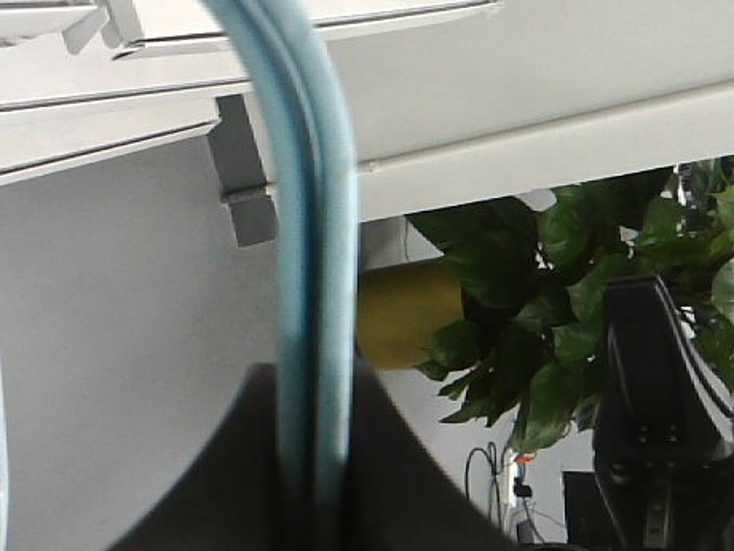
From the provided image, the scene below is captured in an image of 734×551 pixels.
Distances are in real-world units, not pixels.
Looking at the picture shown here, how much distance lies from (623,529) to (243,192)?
4.449ft

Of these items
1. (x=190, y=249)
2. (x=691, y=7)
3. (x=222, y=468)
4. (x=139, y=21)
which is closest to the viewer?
(x=222, y=468)

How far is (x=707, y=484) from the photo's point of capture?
319 mm

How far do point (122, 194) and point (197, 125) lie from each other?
19.0cm

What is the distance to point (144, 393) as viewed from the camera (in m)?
1.387

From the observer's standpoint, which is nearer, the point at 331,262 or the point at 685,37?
the point at 331,262

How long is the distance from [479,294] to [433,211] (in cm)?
20.2

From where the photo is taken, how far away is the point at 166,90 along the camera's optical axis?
92.6cm

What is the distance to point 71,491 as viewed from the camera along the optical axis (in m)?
1.227

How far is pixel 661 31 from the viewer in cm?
118.1

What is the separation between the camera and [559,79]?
1.261 metres

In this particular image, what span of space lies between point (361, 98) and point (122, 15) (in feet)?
3.230

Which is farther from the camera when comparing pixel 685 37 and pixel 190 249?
pixel 190 249

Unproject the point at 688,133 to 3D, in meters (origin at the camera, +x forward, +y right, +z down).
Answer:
(1.197, 0.476, -0.213)

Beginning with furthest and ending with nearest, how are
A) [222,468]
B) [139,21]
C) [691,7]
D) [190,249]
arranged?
[190,249], [691,7], [139,21], [222,468]

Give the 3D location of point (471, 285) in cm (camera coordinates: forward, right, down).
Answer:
(170.5, 22.3, 2.0)

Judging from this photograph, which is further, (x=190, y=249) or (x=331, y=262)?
(x=190, y=249)

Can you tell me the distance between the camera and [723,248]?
1.507 meters

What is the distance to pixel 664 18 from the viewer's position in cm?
117.4

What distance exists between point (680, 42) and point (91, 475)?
112.4 centimetres

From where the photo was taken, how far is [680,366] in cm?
33.9

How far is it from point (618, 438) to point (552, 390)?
1.394 m

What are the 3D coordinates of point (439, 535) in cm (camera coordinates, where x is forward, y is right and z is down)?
(7.2, 0.6, 2.3)
